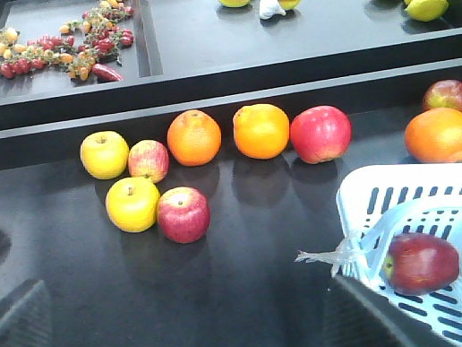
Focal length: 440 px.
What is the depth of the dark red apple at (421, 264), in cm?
51.2
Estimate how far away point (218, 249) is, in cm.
63.1
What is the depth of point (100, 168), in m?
0.72
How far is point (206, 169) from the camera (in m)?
0.76
